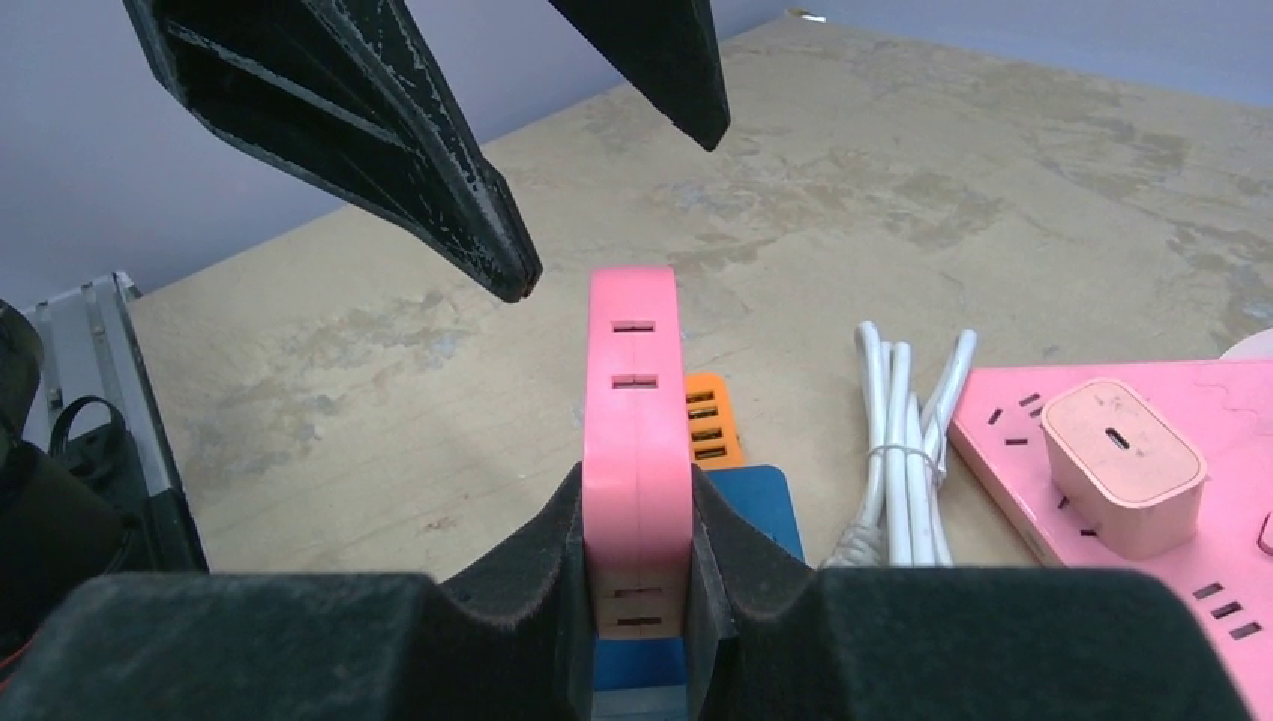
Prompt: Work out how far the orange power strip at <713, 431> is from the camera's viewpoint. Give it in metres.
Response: Close to 0.275 m.

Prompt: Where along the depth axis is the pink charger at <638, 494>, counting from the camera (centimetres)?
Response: 9.5 cm, roughly.

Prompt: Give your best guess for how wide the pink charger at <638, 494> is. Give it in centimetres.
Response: It's about 1.6 cm across.

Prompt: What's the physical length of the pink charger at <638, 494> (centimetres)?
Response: I make the pink charger at <638, 494> about 6.7 cm.

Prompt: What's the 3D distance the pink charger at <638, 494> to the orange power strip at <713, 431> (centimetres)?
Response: Estimated: 18.2 cm.

